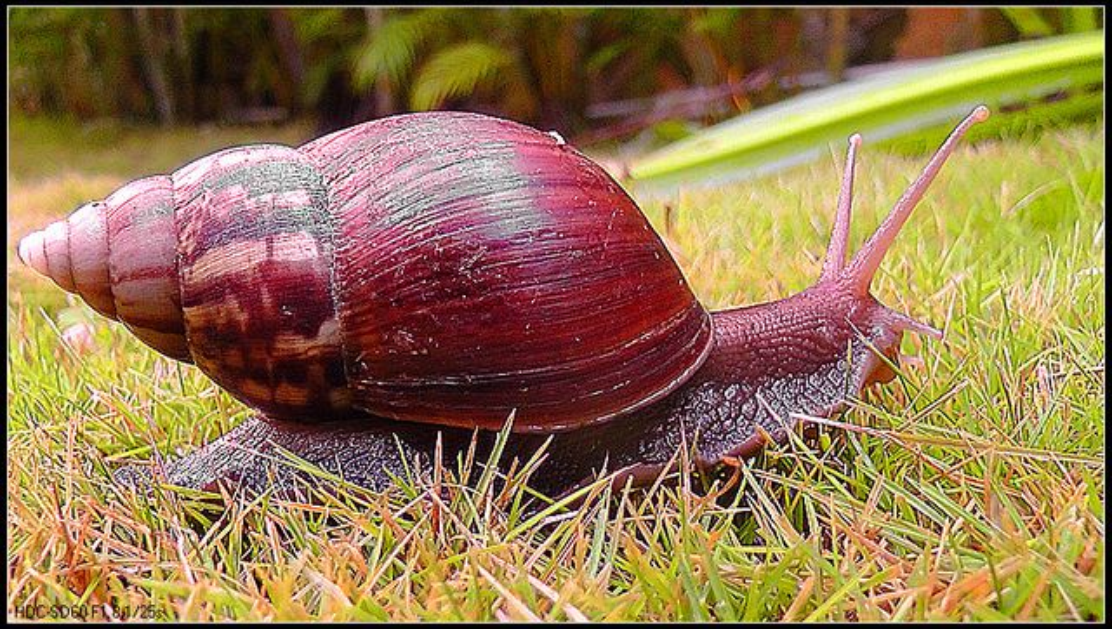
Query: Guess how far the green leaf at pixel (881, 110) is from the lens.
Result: 48.7 centimetres from the camera.
